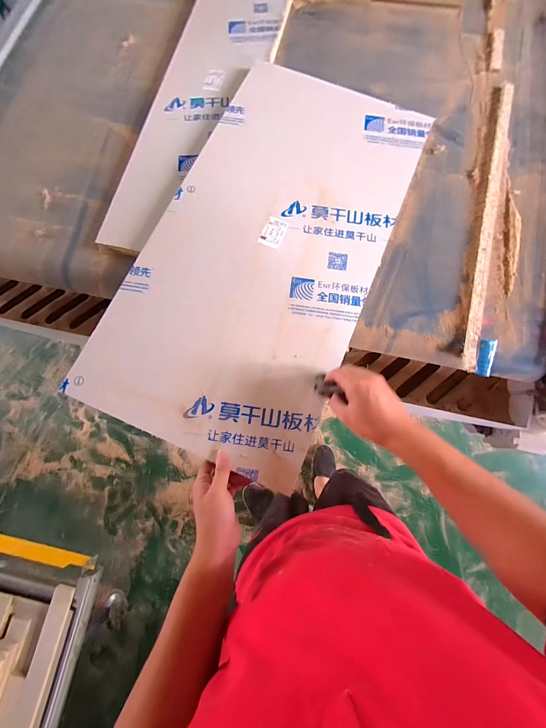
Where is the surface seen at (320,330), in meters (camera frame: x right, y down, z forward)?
(0.081, -0.057, 0.466)

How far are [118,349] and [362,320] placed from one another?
420 millimetres

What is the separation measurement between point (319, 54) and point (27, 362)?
1766mm

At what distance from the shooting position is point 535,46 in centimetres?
63.0

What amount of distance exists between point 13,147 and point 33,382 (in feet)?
4.001

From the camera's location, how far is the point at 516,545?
10.96 inches

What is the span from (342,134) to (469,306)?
0.422 m

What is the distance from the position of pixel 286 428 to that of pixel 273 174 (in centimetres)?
47.8

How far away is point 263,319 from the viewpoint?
0.470 meters

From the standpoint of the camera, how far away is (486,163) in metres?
0.553

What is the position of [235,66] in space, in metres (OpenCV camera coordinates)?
(-0.083, -0.664, 0.609)

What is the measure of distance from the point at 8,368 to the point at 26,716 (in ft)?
4.376

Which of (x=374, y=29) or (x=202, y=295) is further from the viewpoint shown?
(x=374, y=29)

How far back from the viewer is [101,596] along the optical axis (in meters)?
1.193

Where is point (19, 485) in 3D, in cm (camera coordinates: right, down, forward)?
(-122.7, 58.8, 131.9)

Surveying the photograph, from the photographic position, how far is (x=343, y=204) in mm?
520

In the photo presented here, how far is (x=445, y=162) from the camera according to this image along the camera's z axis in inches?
22.08

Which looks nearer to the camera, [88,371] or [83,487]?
[88,371]

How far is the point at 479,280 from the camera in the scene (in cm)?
49.0

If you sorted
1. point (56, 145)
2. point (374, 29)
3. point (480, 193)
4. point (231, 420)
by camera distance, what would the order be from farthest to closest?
point (374, 29) → point (56, 145) → point (480, 193) → point (231, 420)

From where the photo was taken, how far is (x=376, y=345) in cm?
49.6

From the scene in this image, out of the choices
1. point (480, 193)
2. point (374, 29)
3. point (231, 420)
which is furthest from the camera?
point (374, 29)

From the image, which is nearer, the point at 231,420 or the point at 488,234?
the point at 231,420
